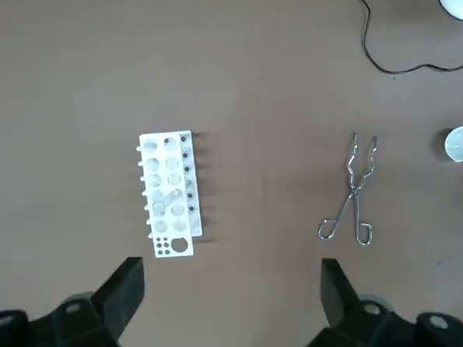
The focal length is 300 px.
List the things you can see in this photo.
White rack with holes, metal tongs, dark cable, two partly visible round whitish objects, black gripper fingers, tabletop
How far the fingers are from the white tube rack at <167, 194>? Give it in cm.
approx. 39.6 centimeters
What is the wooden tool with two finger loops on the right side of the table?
It's metal, not wooden; a scissor-like clamp or tongs.
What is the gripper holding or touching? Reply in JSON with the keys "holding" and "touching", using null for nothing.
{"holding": null, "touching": null}
